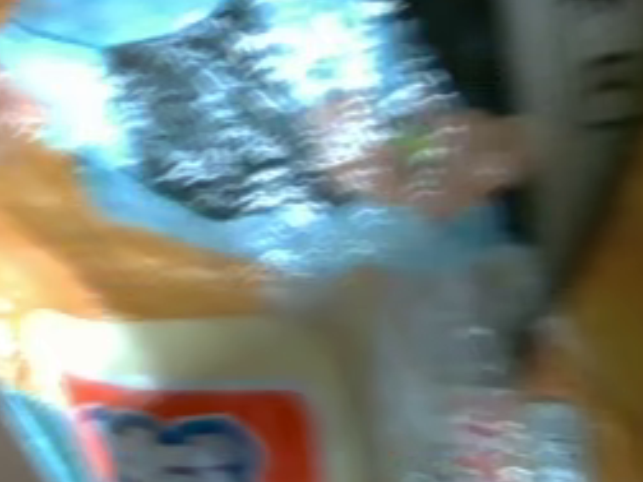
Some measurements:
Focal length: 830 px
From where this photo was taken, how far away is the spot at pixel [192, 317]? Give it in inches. 3 in, roughly.
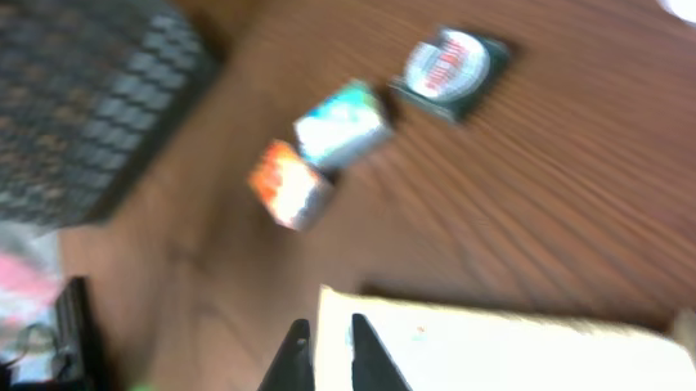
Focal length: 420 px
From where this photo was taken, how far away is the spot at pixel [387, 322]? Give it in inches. 11 in, roughly.
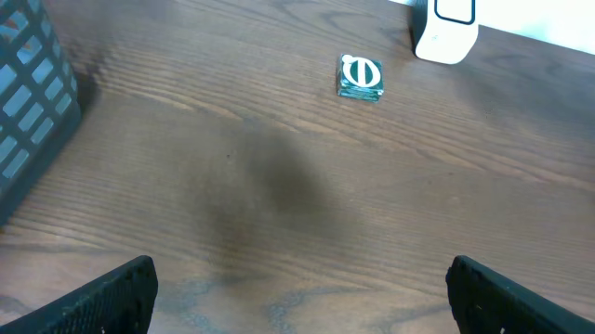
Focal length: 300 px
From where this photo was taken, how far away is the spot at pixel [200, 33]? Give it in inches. 17 in, roughly.
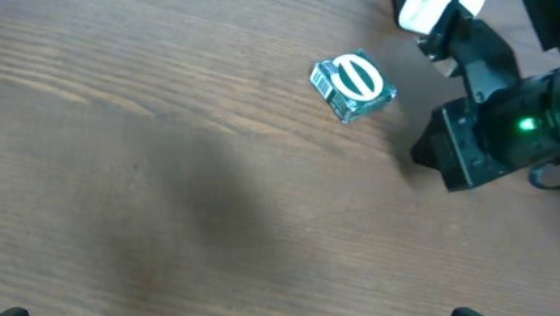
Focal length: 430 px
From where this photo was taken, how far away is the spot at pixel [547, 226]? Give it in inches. 17 in, roughly.
